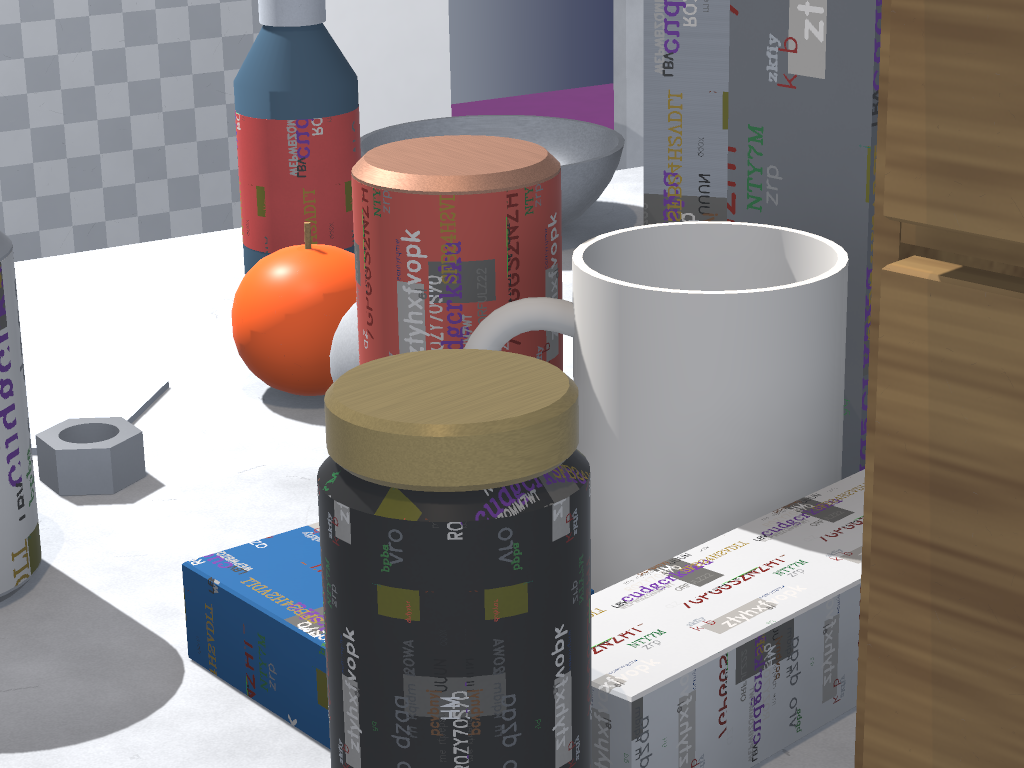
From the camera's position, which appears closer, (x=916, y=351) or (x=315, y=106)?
(x=916, y=351)

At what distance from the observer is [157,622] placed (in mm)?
651

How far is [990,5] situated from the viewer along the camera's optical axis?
0.44 metres

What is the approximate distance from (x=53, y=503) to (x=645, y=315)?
0.24 m

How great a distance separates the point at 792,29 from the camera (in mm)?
682

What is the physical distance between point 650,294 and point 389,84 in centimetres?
196.3

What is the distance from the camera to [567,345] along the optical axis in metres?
0.90

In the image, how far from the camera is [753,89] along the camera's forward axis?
27.56 inches

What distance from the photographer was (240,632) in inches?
23.54

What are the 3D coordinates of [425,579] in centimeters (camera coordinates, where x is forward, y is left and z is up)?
(46.0, 1.8, -4.1)

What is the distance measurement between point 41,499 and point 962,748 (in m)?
0.37

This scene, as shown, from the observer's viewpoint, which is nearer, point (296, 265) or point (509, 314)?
point (509, 314)

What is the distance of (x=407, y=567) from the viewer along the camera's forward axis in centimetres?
46.0

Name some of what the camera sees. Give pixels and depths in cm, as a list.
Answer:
- nut (90,456): 74.6 cm
- jar (456,564): 45.8 cm

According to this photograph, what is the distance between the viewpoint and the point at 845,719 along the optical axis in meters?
0.58

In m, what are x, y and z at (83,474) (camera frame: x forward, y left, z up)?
(0.748, 0.146, -0.031)

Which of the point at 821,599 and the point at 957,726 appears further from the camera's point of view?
the point at 821,599

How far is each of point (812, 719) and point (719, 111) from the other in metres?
0.49
